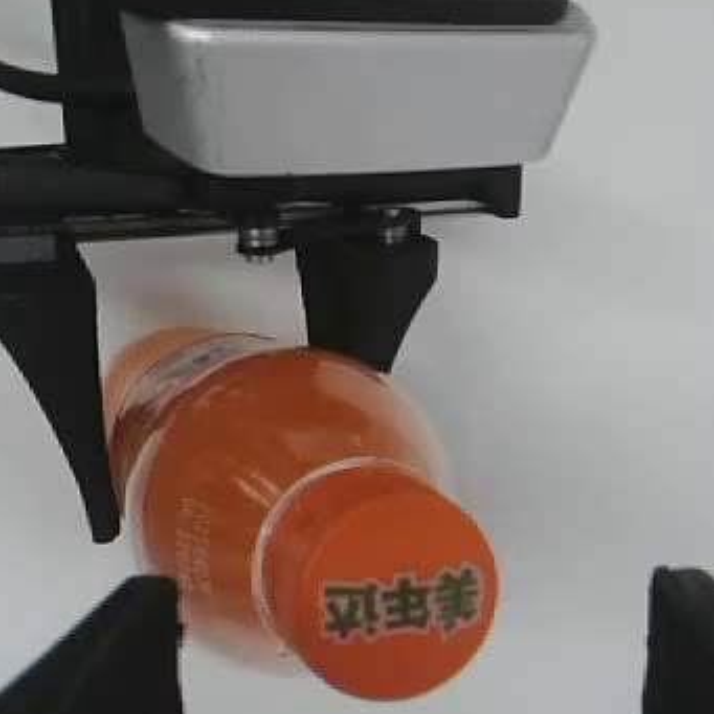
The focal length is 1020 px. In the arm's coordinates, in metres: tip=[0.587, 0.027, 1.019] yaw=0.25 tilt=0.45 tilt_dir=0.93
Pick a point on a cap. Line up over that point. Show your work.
Cap: pixel (382, 587)
Going straight down, the gripper lands at: (383, 619)
Error right in the image: about 0.000 m
Error up in the image: about 0.004 m
Image right, in the arm's axes = (cos(yaw), sin(yaw)) = (cos(0.25), sin(0.25)) = (0.969, 0.247)
Image up, in the arm's axes = (-sin(yaw), cos(yaw)) = (-0.247, 0.969)
Move = error right * image right + error up * image up = 0.000 * (0.969, 0.247) + 0.004 * (-0.247, 0.969) = (-0.001, 0.004) m
Target = tip + move = (0.587, 0.027) + (-0.001, 0.004) = (0.586, 0.031) m
Distance to move = sqrt((-0.001)^2 + 0.004^2) = 0.004 m
Lined up before moving (within 0.02 m)? 0.004 < 0.02, so yes
